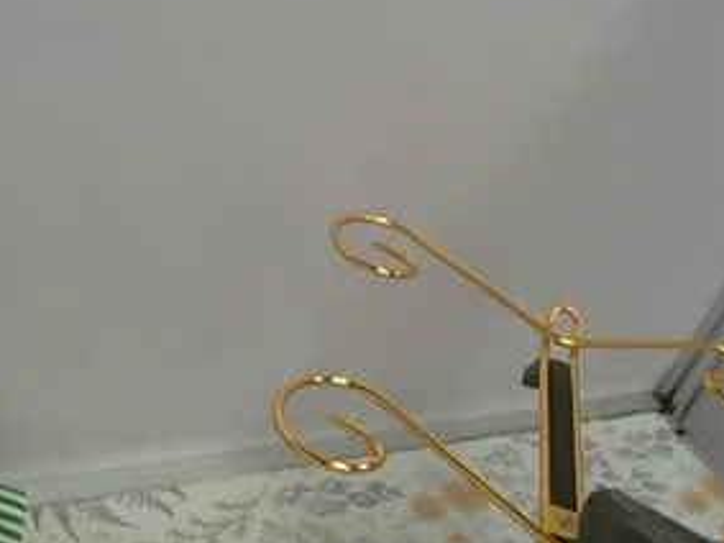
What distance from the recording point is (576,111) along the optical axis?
0.71m

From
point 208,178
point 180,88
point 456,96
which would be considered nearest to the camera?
point 180,88

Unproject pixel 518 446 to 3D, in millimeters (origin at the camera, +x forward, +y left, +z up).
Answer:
(865, -135, -153)

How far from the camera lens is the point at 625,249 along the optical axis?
33.33 inches

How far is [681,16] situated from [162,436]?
466 millimetres

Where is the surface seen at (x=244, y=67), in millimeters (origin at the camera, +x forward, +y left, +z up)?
(568, 67, 113)

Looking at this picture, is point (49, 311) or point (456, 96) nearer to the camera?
point (49, 311)

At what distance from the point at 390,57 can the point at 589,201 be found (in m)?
0.24

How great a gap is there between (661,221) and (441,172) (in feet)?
0.81

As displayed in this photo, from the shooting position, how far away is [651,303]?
3.006ft

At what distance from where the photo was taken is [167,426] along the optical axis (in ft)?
2.38

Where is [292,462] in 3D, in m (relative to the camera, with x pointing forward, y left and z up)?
(0.771, 0.055, -0.150)

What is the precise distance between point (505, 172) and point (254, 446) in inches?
11.07

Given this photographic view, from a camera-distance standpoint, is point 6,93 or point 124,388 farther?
point 124,388

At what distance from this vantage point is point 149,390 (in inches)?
27.32

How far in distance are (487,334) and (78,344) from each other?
0.35m

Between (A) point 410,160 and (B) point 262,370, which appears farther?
(B) point 262,370

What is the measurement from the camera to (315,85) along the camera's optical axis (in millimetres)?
598

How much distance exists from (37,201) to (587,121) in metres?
0.39

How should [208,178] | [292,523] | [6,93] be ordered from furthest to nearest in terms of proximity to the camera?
[292,523], [208,178], [6,93]

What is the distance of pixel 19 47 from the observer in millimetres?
500

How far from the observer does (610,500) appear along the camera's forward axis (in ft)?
0.45

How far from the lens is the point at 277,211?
25.38 inches
